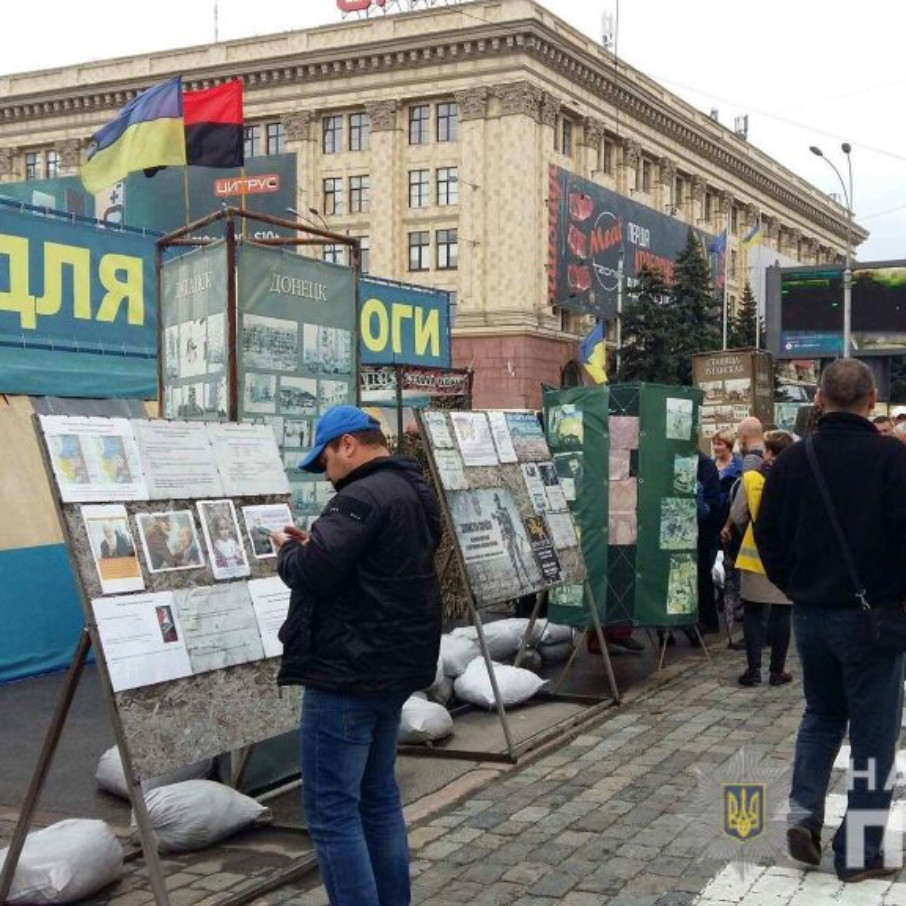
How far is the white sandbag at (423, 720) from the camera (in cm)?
693.4
